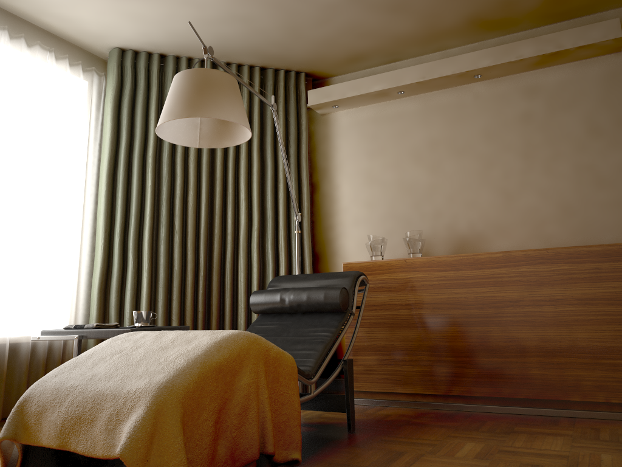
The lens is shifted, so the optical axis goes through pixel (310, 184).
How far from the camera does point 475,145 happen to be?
12.5 ft

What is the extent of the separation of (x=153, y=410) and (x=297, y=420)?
0.75 metres

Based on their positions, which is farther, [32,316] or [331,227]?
[331,227]

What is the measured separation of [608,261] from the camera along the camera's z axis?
9.50 feet

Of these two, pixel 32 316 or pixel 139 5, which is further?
pixel 139 5

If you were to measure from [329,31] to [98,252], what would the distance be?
2176 millimetres

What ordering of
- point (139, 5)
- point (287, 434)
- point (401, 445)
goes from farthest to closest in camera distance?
point (139, 5) > point (401, 445) > point (287, 434)

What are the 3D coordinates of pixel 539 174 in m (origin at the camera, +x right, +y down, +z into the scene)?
(1.52, -0.07, 3.57)

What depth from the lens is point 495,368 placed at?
3.05m

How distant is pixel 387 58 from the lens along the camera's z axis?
4146 millimetres

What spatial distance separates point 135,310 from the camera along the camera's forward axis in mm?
3554

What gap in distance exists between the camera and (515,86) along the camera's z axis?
3752 millimetres

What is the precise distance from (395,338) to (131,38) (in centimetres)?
270

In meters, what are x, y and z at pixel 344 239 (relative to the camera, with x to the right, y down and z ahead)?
(0.26, 0.42, 4.13)

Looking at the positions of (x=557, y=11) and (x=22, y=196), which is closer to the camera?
(x=22, y=196)

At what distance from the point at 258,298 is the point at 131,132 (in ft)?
5.46

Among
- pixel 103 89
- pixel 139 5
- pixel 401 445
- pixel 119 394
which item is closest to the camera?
pixel 119 394

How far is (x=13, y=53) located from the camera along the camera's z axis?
10.9 ft

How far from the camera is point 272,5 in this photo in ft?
11.2

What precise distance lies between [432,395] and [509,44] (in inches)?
90.9

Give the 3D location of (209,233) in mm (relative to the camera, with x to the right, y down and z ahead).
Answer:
(-738, 354, 3913)

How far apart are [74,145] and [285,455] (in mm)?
2536

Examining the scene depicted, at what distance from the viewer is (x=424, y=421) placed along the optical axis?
2842 mm
